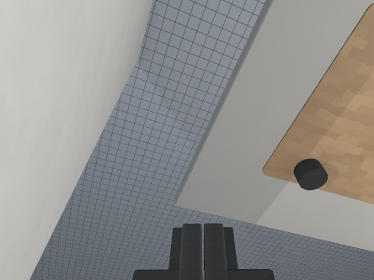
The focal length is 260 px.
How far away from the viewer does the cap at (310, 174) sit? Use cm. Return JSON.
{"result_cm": 43.3}
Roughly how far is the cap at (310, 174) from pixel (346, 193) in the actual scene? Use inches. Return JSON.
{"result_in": 5.4}
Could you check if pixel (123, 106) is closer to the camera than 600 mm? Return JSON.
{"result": false}
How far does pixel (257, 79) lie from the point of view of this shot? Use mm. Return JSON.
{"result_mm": 376}
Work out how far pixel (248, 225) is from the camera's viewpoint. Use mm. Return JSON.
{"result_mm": 1806}
